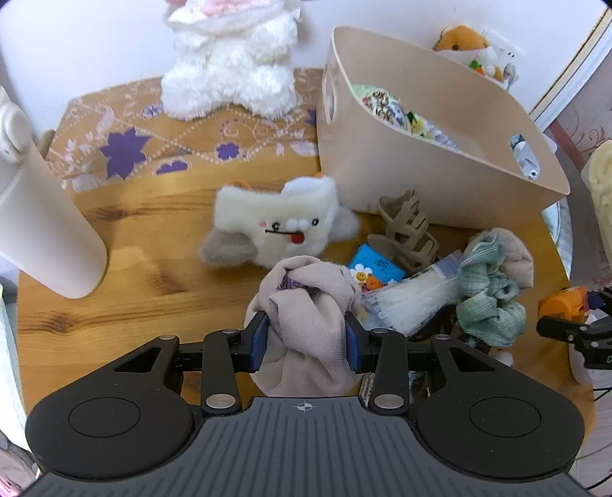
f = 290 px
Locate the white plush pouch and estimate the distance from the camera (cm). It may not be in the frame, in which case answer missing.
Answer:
(283,229), 21.7 centimetres
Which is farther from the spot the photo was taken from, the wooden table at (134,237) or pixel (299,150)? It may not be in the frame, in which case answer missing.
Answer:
I think pixel (299,150).
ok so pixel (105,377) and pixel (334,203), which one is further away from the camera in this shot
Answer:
My answer is pixel (334,203).
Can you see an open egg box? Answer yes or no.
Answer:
No
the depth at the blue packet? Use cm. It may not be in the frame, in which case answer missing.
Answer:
Depth: 23.6 centimetres.
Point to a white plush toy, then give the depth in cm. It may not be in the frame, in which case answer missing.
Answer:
(229,73), 25.7 centimetres
